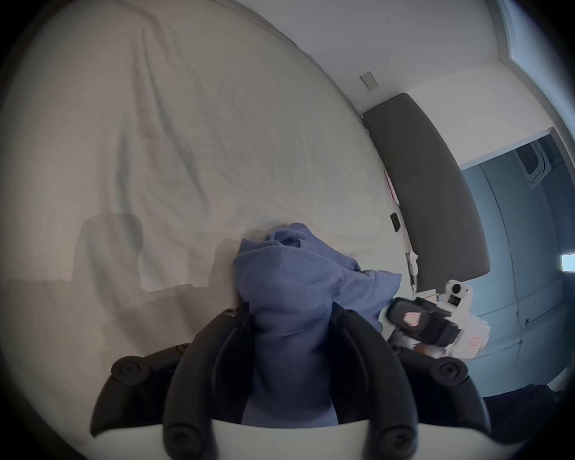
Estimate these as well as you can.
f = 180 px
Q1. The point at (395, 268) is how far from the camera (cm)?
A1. That's 49.4 cm.

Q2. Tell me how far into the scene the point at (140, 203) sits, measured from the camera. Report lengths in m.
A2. Estimated at 0.086 m.

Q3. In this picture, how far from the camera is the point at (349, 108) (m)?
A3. That's 0.910 m.

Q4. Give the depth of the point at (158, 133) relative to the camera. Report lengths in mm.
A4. Maybe 102 mm.

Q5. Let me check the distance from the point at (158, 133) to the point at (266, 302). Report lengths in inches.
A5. Roughly 5.9 in in a straight line.

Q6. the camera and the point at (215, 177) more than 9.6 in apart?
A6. no

